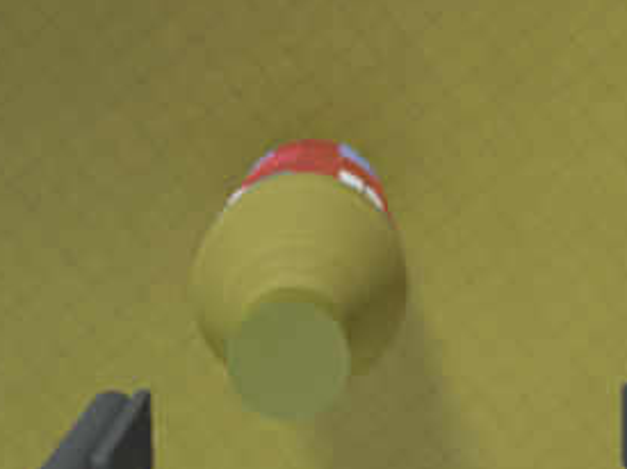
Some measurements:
How far does the hand need to go straight ahead to be even with the bottle at (306, 253)?
Options: 5.2 inches | 25.1 inches | 11.4 inches | 55.1 inches
-> 5.2 inches
How much left-right adjustment before the fingers are lined up with the bottle at (306, 253)?
Options: 0.9 inches to the left | 0.9 inches to the right
-> 0.9 inches to the left
